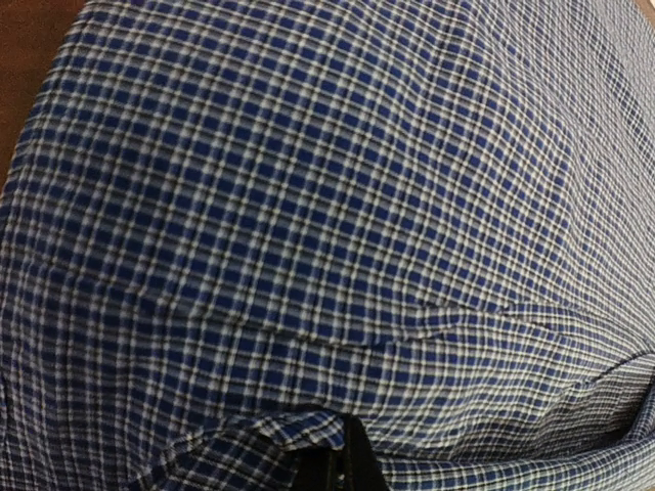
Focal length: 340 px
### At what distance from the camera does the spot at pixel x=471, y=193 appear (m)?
0.113 m from the camera.

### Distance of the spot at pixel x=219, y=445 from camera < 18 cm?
yep

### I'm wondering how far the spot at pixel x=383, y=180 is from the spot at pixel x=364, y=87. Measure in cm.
About 3.0 cm.

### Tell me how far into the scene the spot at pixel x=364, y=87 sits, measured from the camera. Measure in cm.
9.8 cm or so.

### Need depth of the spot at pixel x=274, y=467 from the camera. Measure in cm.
I'd say 8.4 cm.

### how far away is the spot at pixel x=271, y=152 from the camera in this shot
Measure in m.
Somewhere near 0.092 m.

